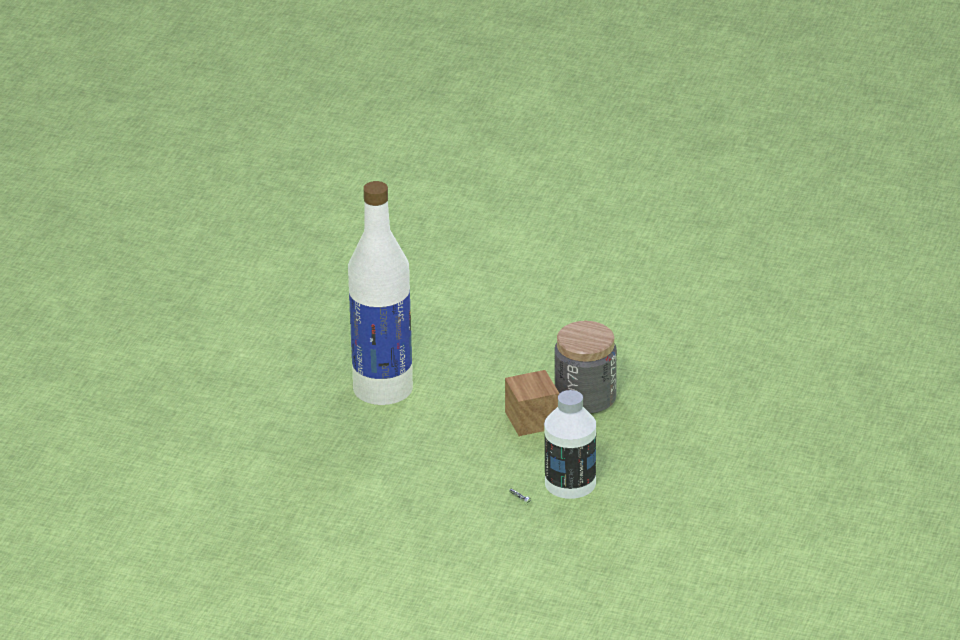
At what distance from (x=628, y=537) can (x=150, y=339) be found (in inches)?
29.13

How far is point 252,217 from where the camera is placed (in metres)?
4.808

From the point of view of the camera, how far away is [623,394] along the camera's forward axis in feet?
14.625

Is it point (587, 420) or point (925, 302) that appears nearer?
point (587, 420)

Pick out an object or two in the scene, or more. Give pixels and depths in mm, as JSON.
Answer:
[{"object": "block", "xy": [530, 401], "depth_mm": 4363}, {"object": "jar", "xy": [587, 363], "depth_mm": 4376}]

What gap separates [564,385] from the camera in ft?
14.448

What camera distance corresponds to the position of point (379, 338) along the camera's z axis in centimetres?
438.8

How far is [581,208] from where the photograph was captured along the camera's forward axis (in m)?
4.814

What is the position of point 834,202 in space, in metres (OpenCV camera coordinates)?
(0.485, -0.161, 4.817)

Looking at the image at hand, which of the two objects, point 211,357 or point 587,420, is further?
point 211,357

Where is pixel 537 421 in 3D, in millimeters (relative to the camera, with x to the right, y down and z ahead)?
(72, 126, 4384)

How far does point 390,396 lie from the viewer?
174.85 inches

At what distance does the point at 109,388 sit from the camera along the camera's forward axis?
4.484 meters

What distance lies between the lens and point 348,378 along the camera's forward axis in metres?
4.495

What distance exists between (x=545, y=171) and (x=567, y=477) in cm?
74.4

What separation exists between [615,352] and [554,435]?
20.5 cm

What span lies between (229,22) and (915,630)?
65.85 inches
